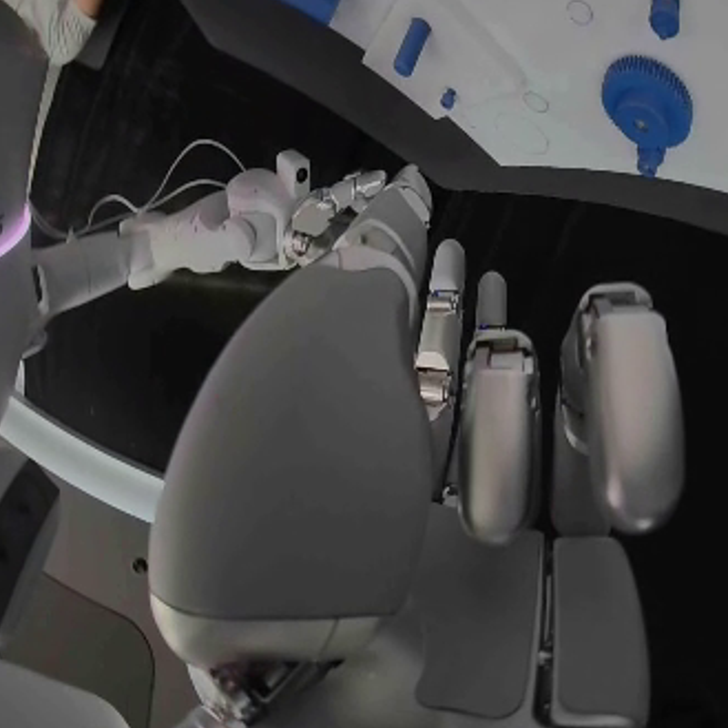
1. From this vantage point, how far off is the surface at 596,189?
233 mm
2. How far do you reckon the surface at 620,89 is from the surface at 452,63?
140 mm
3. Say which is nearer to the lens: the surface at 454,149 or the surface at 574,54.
the surface at 574,54
